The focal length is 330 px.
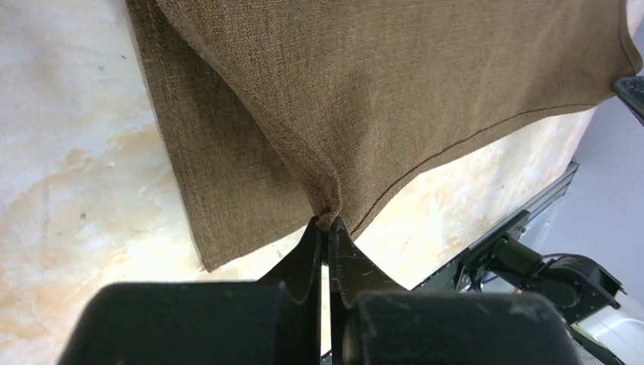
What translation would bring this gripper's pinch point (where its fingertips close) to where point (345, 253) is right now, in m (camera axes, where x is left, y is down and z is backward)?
(-0.005, 0.002, 0.051)

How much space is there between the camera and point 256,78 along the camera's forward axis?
144mm

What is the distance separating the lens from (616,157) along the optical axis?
0.615 meters

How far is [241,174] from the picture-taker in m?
0.166

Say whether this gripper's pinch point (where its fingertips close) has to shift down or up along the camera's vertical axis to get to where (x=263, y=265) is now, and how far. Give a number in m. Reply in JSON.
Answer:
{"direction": "down", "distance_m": 0.034}

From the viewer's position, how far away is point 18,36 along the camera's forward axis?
9.7cm

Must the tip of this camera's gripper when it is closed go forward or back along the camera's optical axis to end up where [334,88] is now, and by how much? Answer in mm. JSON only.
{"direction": "forward", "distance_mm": 24}

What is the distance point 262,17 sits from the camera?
135 millimetres

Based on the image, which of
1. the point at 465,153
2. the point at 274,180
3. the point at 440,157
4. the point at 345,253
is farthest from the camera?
the point at 465,153

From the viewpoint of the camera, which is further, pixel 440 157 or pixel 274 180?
pixel 440 157

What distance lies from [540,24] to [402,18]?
183mm

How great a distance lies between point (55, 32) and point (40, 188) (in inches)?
2.16

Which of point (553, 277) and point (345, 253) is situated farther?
point (553, 277)

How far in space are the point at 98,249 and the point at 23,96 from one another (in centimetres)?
6.7

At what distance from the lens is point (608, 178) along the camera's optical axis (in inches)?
25.03

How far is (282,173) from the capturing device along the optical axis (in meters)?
0.181

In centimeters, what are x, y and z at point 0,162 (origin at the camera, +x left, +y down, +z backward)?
(10.8, -0.7, -10.7)

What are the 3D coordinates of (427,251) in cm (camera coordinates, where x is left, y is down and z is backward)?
(-11.4, 7.9, -37.5)

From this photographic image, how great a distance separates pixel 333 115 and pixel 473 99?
0.499 feet

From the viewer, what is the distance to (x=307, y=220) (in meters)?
0.210

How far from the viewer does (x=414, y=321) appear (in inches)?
1.23

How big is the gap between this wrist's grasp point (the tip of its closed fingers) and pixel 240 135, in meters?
0.059

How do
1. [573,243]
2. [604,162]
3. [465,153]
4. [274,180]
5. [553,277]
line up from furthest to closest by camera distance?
[573,243] > [604,162] > [553,277] > [465,153] > [274,180]

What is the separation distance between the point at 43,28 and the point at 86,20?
12mm

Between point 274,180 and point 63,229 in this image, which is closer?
point 63,229

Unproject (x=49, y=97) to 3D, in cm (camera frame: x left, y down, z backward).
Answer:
(9.2, -2.8, -10.7)
